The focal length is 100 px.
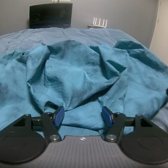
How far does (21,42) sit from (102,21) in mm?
1995

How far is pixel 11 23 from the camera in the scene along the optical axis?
5.026 ft

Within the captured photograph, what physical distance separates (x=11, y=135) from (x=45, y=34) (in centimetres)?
85.5

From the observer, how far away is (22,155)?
3.6cm

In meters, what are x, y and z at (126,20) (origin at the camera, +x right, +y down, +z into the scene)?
(1.051, -1.552, 1.859)

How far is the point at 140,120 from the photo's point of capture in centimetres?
8.1

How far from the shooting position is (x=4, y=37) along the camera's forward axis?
2.045ft

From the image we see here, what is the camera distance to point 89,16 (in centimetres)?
181.9

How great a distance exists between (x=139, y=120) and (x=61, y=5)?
222.4 centimetres

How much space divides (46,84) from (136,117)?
0.147 meters

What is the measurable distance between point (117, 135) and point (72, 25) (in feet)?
7.572

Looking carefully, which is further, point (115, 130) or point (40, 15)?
point (40, 15)

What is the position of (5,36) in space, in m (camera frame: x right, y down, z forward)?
(-0.780, -0.496, 0.653)

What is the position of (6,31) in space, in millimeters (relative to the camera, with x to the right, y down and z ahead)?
(-1973, -1370, 1622)

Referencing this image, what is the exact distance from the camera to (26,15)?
1.531 metres

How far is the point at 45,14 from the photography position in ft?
5.087

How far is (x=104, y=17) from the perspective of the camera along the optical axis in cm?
183.5

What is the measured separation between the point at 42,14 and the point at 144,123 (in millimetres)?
2292

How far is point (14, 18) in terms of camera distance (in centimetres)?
149.1

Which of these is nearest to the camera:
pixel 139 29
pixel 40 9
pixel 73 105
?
pixel 73 105

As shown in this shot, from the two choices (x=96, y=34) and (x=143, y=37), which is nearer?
(x=96, y=34)

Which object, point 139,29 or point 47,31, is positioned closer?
point 47,31

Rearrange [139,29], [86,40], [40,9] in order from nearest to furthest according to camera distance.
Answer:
[86,40]
[40,9]
[139,29]
